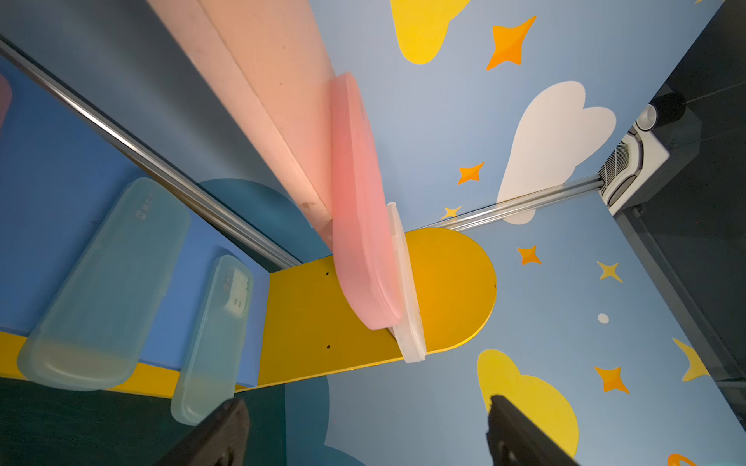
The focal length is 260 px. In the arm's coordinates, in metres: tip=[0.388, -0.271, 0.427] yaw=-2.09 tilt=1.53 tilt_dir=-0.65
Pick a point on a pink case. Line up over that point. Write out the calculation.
Pink case: pixel (363, 245)
Spot straight below the gripper: left of the picture
Offset right in the picture ≈ -0.025 m, ignoring height (the point only appears right of the landing spot because of the viewpoint)
Offset up in the picture ≈ 0.058 m
Picture right, in the arm's axes = (cos(yaw), sin(yaw)) = (cos(-2.09), sin(-2.09)) = (-0.496, -0.868)
Picture up, in the arm's axes = (-sin(yaw), cos(yaw)) = (0.868, -0.496)
Move = offset right * picture right + offset up * picture up = -0.025 * (-0.496, -0.868) + 0.058 * (0.868, -0.496) = (0.063, -0.007) m
New position = tip + move = (0.388, -0.271) + (0.063, -0.007) = (0.451, -0.278) m
Distance to move = sqrt(0.063^2 + (-0.007)^2) = 0.063 m
Already lined up (within 0.02 m)? 0.063 >= 0.02, so no
